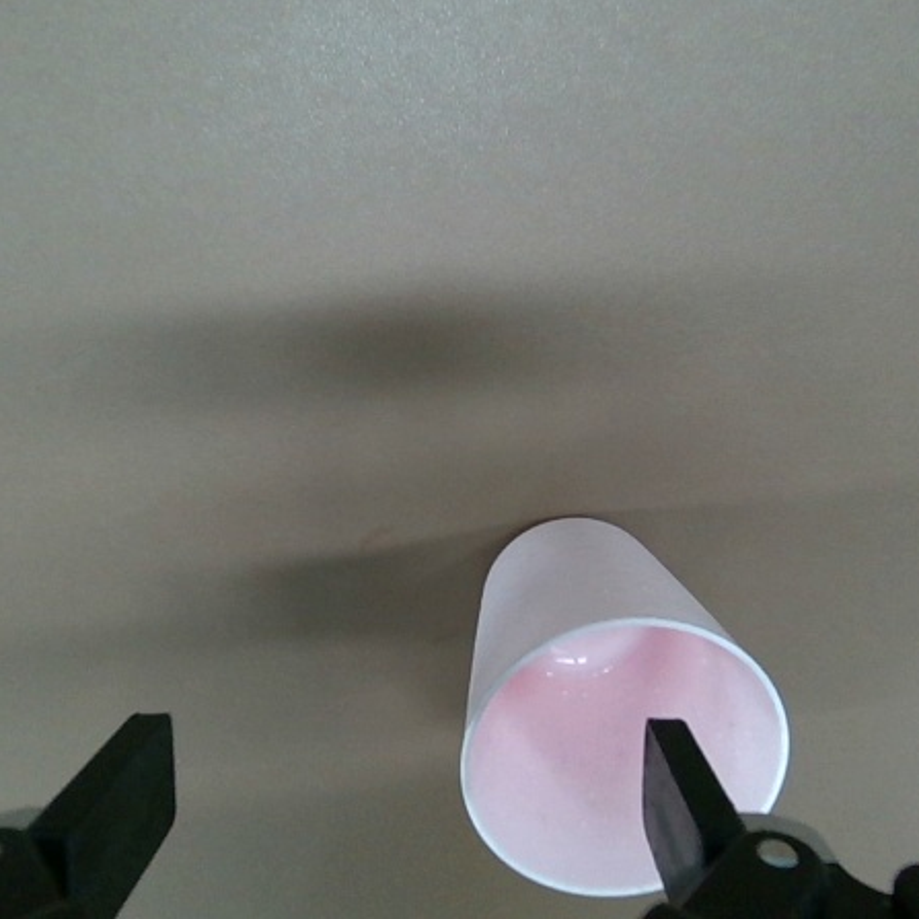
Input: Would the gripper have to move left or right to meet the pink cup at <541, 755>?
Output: right
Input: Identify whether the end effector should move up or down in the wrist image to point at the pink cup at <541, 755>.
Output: down
